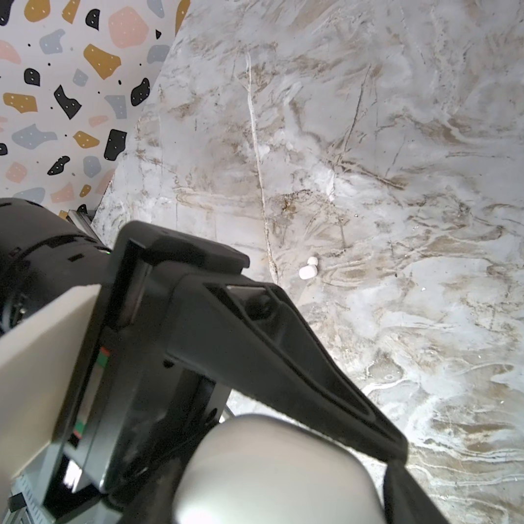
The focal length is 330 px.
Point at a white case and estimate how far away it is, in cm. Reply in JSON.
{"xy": [278, 509], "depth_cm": 7.7}
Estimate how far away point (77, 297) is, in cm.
9.7
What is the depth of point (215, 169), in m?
0.47
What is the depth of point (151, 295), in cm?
9.6
